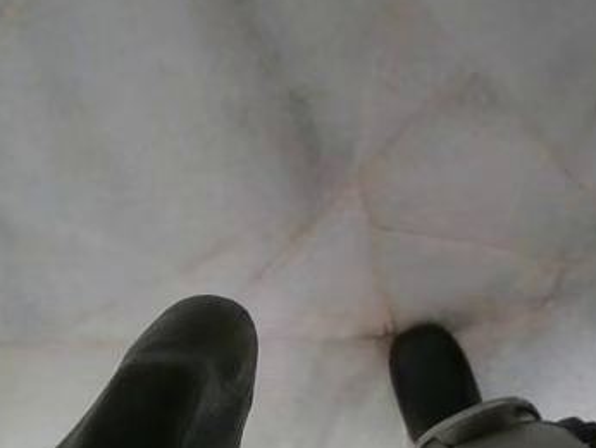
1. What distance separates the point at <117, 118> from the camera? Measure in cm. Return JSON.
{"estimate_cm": 64.0}
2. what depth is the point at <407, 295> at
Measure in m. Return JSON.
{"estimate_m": 0.618}
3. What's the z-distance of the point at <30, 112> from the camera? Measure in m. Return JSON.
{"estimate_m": 0.647}
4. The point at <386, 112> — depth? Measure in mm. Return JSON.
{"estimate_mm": 617}
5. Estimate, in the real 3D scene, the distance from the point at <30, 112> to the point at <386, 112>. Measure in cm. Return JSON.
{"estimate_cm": 31.5}
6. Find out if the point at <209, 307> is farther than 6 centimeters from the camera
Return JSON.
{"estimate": true}
